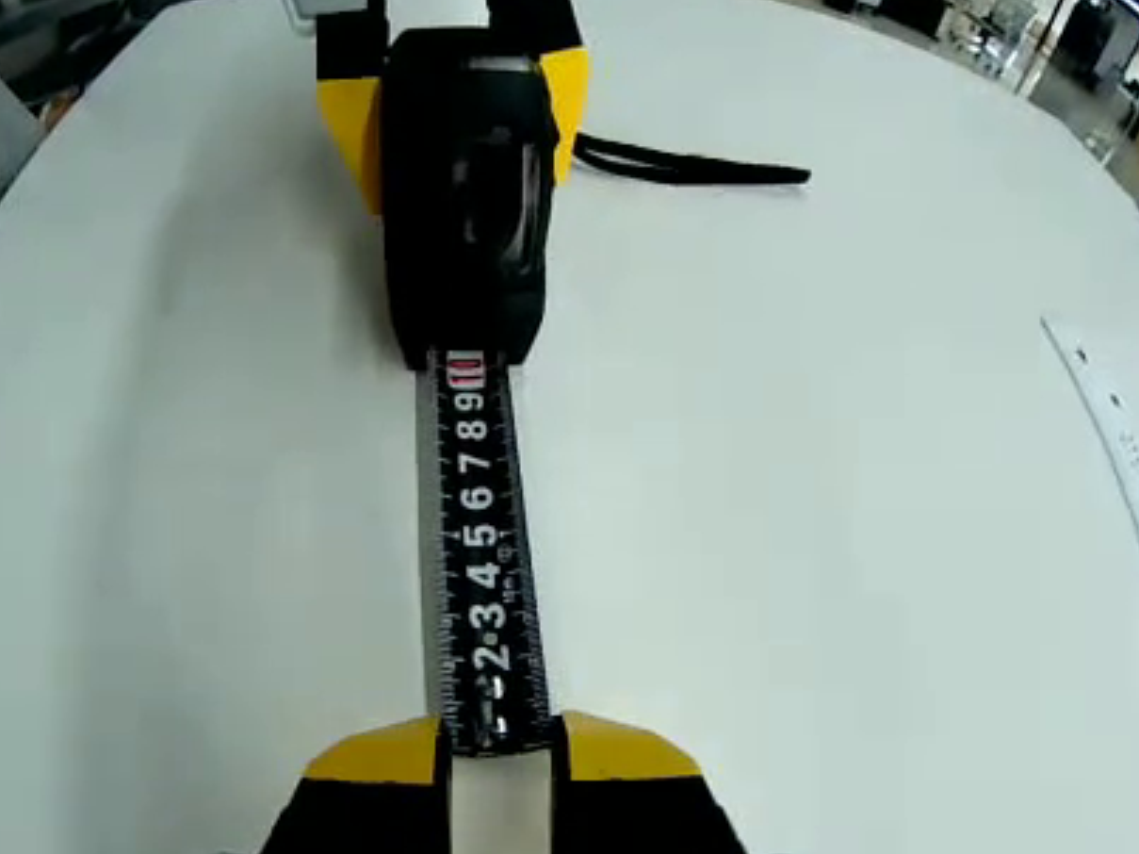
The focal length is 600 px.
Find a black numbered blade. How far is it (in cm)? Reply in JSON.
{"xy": [487, 629], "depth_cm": 13.0}
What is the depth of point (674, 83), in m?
0.29
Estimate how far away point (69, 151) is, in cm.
24.3
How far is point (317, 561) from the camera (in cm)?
14.5
